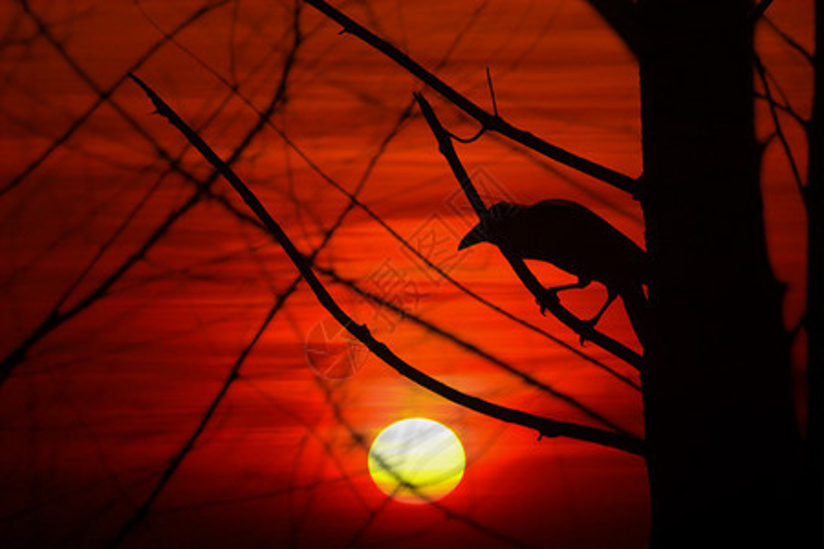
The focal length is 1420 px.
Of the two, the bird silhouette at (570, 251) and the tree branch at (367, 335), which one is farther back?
the bird silhouette

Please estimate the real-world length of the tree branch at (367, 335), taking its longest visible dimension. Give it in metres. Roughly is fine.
around 1.1 meters

